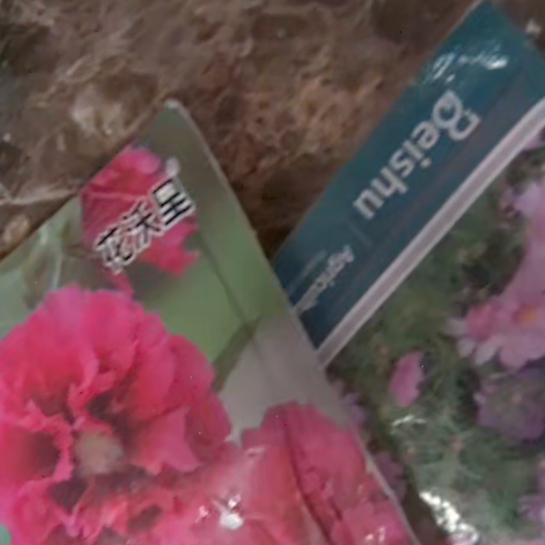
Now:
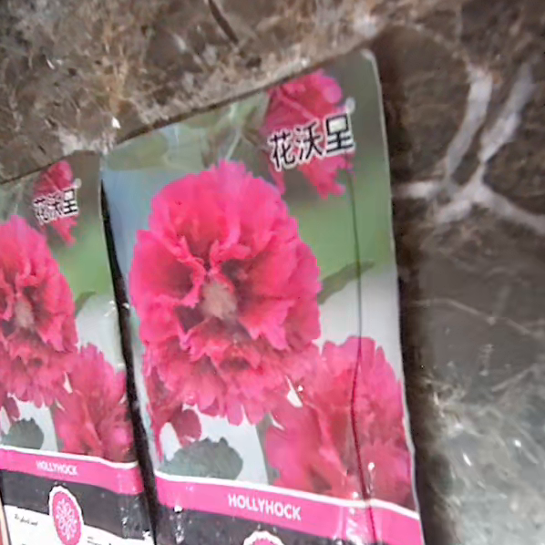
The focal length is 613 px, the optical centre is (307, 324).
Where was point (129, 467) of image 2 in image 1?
out of view
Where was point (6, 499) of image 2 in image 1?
out of view
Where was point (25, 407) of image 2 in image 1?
out of view
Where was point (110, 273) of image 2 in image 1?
out of view
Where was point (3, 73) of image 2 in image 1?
out of view
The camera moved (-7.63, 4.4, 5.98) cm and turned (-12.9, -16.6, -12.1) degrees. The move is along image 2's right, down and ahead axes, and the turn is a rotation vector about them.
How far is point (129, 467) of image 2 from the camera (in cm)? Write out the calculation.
Same point in image 1: out of view, so can't triangulate
Estimated depth ≈ 21.9 cm
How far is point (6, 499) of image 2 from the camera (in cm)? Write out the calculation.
Same point in image 1: out of view, so can't triangulate
Estimated depth ≈ 28.5 cm
